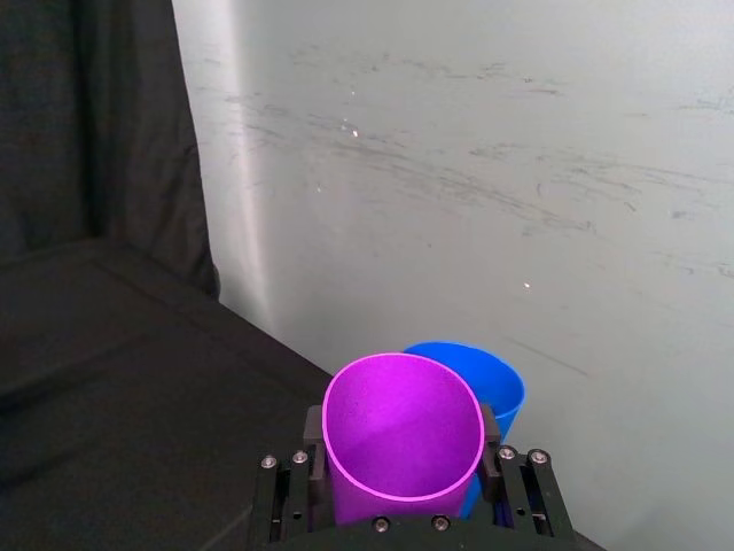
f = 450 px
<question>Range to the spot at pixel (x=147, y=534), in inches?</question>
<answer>12.6 in</answer>
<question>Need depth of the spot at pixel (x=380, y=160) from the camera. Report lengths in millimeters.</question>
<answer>691 mm</answer>
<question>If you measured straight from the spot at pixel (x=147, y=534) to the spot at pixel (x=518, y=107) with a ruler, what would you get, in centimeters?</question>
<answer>54.6 cm</answer>
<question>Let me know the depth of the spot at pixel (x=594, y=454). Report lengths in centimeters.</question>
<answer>60.6 cm</answer>
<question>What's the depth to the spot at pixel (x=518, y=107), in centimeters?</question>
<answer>52.2 cm</answer>
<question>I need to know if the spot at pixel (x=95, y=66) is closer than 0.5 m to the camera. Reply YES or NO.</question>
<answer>NO</answer>
